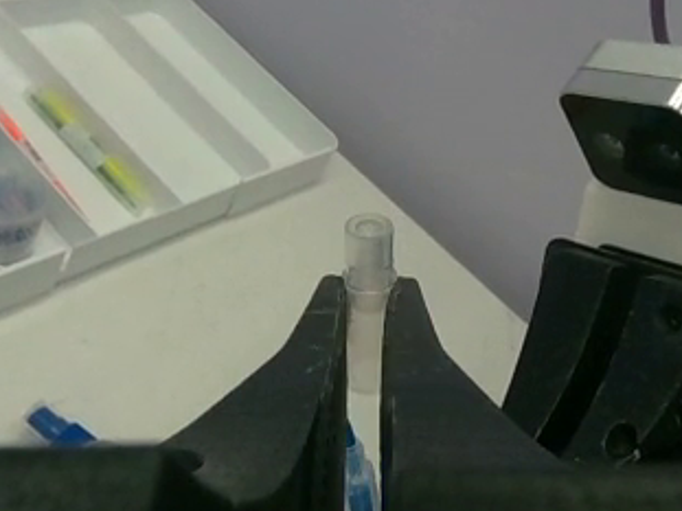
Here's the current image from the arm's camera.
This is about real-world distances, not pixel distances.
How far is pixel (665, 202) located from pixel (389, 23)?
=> 0.641 meters
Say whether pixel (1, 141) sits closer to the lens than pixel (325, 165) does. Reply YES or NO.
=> YES
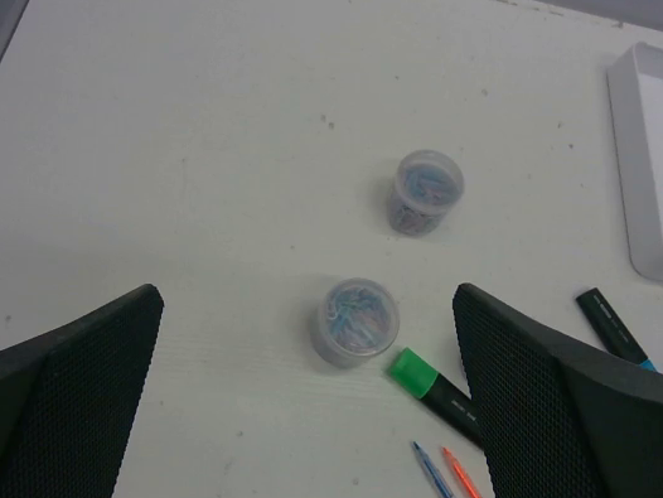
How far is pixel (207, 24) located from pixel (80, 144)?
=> 0.179 meters
